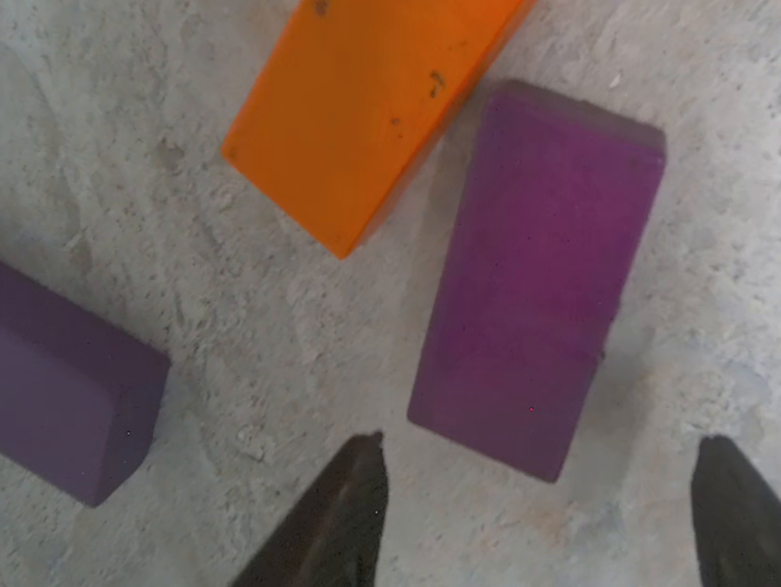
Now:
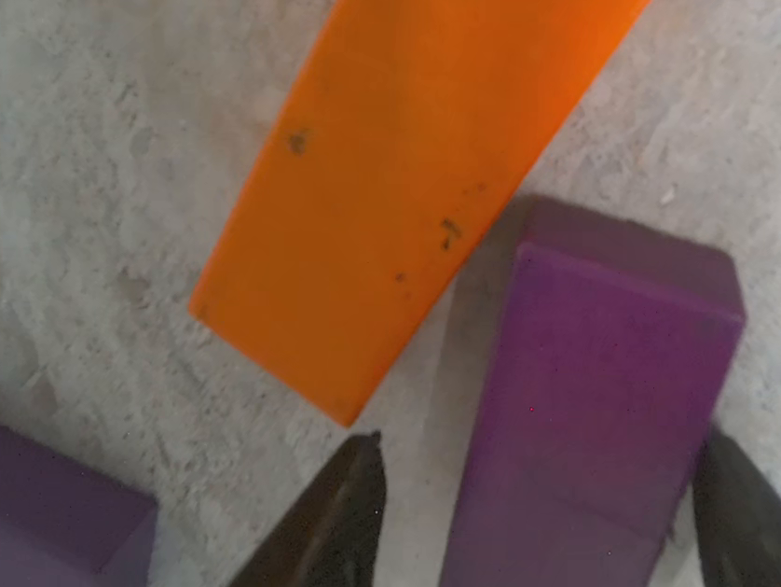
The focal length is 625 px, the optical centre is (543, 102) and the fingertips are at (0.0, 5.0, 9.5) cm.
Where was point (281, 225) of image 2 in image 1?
[303, 76]
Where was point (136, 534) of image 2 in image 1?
[150, 384]
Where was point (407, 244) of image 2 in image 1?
[402, 92]
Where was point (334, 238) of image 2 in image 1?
[344, 88]
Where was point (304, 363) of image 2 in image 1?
[311, 201]
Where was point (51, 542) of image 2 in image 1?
[79, 374]
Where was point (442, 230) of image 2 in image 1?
[430, 81]
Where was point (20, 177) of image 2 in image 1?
[84, 56]
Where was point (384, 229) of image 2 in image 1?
[385, 81]
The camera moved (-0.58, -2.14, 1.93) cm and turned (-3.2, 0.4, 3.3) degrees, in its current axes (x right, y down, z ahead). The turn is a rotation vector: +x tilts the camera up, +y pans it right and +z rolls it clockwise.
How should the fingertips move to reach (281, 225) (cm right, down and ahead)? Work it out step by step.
Match in image 1: (303, 76)
Lens distortion: small
Corrected for the turn = (303, 76) rotated by (3.2, -0.4, -3.3) degrees = (295, 55)
Parallax in y = 55 - 225 = -170 px
Pixels from centre = 55 - 102 = -47 px
Depth = (focal length · move down - pixels from centre · move ahead) / parallax = (625 · (-2.14) - (-47) · 1.93) / (-170) = (-1337.5 - (-90.71)) / (-170) = -1246.79 / (-170) = 7.3 cm
Right of the camera = (x - centre x) · depth / focal length = (281 - 543) · 7.3 / 625 = -3.1 cm
Down from the camera = (y - centre y) · depth / focal length = (225 - 102) · 7.3 / 625 = 1.4 cm
From the fingertips = (right, down, depth) - fingertips = (-3.1, 1.4, 7.3) - (0.0, 5.0, 9.5) = (-3.1, -3.6, -2.2) cm
Between the fingers? no
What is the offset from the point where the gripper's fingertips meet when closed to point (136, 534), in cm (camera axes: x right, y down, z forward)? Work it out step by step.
Match in image 1: (150, 384)
Lens distortion: small
Corrected for the turn = (150, 384) rotated by (3.2, -0.4, -3.3) degrees = (169, 366)
Parallax in y = 366 - 534 = -168 px
Pixels from centre = 366 - 102 = 264 px
Depth = (focal length · move down - pixels from centre · move ahead) / parallax = (625 · (-2.14) - 264 · 1.93) / (-168) = (-1337.5 - 509.52) / (-168) = -1847.02 / (-168) = 11.0 cm
Right of the camera ≈ -7.2 cm
Down from the camera ≈ 7.1 cm
From the fingertips = (right, down, depth) - fingertips = (-7.2, 7.1, 11.0) - (0.0, 5.0, 9.5) = (-7.2, 2.1, 1.5) cm
Between the fingers? no
